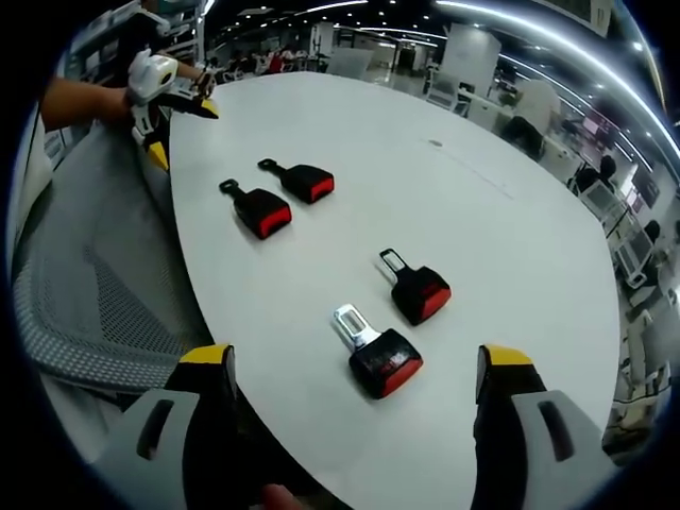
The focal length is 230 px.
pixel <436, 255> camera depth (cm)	29
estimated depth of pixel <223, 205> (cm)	30
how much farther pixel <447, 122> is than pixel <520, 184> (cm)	22
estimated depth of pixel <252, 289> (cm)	22
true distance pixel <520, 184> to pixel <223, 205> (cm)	78
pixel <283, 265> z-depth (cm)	25
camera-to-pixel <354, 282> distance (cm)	25
